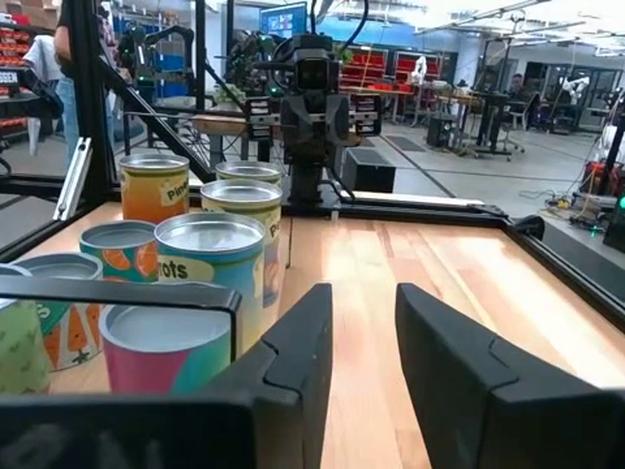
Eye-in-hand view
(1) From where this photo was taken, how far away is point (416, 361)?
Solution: 3.5in.
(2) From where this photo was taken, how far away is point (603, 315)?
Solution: 19.2in.
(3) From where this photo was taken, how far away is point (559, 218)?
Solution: 143.5in.
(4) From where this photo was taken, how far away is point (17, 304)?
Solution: 8.5in.
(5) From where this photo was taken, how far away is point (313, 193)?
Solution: 29.9in.
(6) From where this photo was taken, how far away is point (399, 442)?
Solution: 11.8in.
